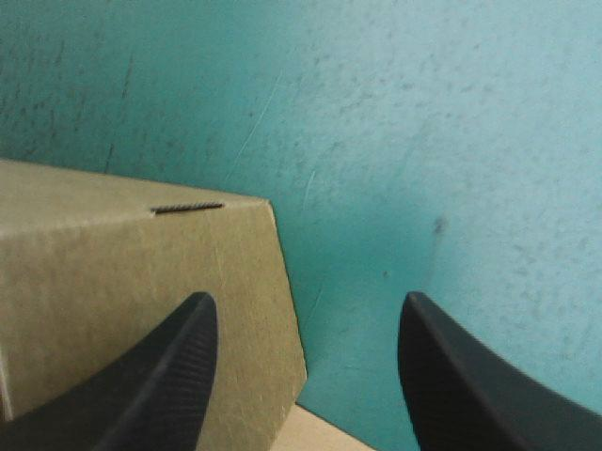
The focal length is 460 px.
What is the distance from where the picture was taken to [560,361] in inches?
9.17

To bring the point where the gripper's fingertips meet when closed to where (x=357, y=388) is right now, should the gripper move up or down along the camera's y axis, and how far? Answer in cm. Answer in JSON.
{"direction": "down", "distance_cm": 6.8}

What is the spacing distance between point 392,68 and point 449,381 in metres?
0.195

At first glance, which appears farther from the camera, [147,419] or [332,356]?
[332,356]

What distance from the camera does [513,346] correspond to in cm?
23.7

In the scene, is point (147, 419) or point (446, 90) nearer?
point (147, 419)

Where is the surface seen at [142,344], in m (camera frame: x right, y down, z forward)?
(-0.031, 0.028, 0.091)

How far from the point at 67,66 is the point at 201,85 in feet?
0.282

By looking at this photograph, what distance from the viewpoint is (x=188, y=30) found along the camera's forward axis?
0.269 m

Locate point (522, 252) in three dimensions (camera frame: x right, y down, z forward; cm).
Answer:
(11.2, 2.5, 23.7)

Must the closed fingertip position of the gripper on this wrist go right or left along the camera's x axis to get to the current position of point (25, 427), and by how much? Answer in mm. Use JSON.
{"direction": "left", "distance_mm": 39}

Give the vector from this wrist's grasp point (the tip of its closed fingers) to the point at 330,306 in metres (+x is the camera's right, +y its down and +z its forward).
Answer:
(0.015, 0.024, 0.132)

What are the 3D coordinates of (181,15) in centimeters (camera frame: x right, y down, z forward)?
(-6.8, -10.8, 26.9)

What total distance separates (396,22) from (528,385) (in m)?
0.213

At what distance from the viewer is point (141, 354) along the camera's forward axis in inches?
3.45

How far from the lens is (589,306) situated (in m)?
0.231

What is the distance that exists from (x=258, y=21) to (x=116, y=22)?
0.281 ft

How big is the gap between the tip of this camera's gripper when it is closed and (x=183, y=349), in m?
0.038

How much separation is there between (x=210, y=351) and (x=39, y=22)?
26.3 cm

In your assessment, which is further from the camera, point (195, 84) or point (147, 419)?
point (195, 84)

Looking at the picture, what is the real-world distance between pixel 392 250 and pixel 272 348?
0.083m

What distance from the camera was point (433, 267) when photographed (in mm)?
245

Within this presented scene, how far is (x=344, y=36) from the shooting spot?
0.834 feet

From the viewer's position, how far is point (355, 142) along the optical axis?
0.253 metres

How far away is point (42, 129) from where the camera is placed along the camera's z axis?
285 mm
